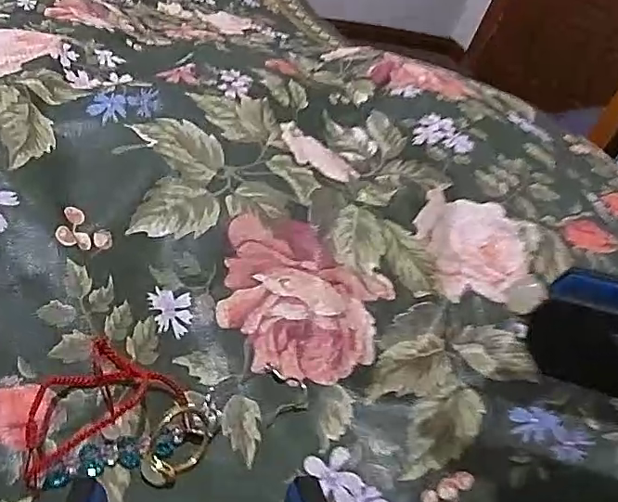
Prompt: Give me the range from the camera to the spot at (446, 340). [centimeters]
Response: 17.4 cm

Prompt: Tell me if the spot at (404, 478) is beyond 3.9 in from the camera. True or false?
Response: True

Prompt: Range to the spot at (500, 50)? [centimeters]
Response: 206.4 cm

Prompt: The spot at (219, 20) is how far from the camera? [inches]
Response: 21.5 in

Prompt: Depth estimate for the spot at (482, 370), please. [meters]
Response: 0.168 m

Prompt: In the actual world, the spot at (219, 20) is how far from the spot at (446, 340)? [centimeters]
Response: 47.4 cm

